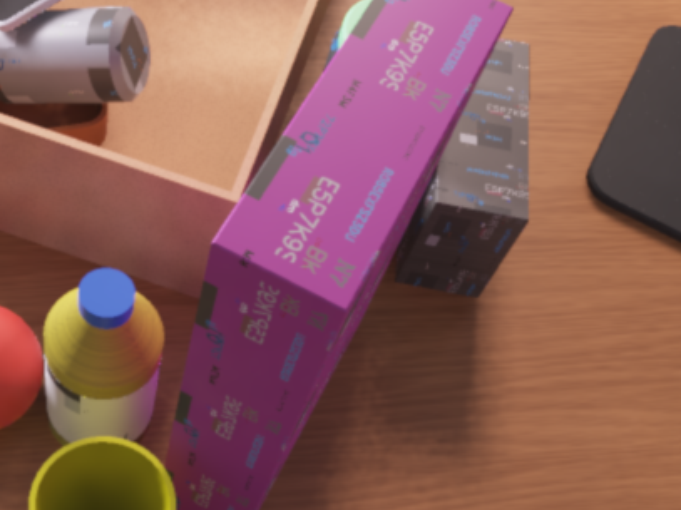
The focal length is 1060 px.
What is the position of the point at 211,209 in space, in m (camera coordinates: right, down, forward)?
(-0.079, -0.028, 0.649)

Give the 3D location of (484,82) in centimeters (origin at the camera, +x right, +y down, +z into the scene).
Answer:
(9.8, -11.8, 76.5)

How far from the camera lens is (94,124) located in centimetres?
75.7

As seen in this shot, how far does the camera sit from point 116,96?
0.730 metres

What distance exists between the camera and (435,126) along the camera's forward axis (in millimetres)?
458

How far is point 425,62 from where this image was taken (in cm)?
47.7

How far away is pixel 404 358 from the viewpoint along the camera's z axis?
2.442ft

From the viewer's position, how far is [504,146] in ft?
2.418

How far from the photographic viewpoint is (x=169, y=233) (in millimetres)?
680

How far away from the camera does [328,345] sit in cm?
42.1

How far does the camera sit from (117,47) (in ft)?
2.340
